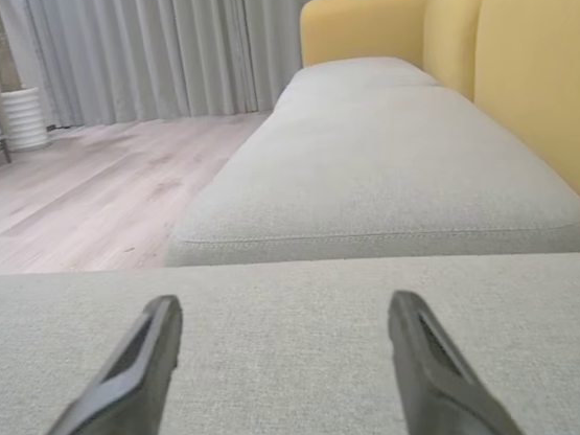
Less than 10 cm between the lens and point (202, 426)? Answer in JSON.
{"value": false}
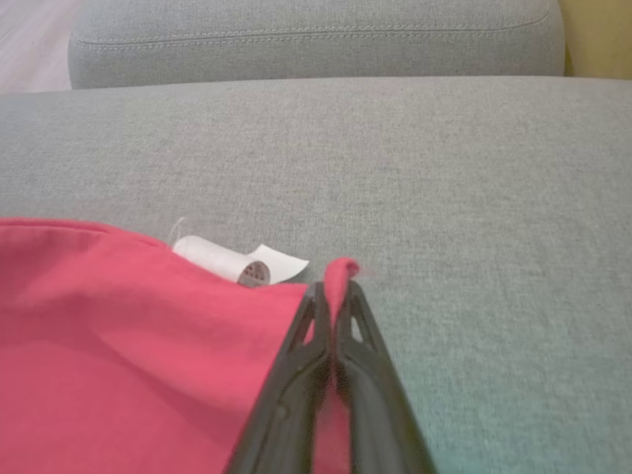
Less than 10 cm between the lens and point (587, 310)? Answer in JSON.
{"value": false}
